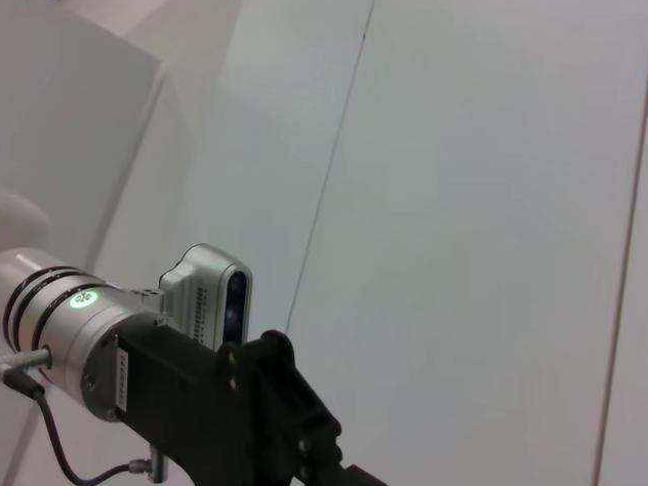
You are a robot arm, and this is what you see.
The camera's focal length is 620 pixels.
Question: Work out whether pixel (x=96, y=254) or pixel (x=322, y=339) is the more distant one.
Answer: pixel (x=96, y=254)

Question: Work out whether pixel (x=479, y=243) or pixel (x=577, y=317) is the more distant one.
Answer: pixel (x=479, y=243)

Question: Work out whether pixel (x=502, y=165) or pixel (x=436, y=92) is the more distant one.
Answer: pixel (x=436, y=92)

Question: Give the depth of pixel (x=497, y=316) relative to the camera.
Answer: roughly 18.8 inches

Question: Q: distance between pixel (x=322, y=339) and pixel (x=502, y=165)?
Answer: roughly 9.5 inches

